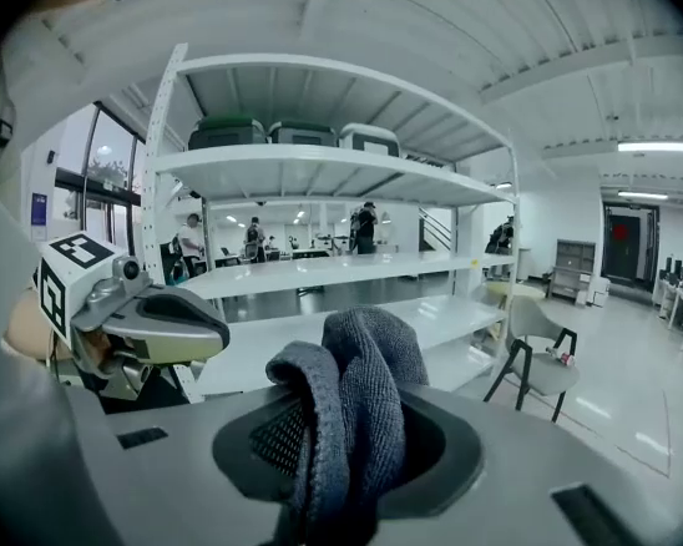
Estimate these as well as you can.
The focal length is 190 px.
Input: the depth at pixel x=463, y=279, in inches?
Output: approximately 62.4 inches
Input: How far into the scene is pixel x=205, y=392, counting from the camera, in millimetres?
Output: approximately 551 millimetres
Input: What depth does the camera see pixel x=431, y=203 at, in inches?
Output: approximately 56.2 inches
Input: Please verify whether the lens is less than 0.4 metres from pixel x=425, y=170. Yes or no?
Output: no
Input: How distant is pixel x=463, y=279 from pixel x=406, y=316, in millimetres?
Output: approximately 835 millimetres
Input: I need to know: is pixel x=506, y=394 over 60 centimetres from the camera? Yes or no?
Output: yes
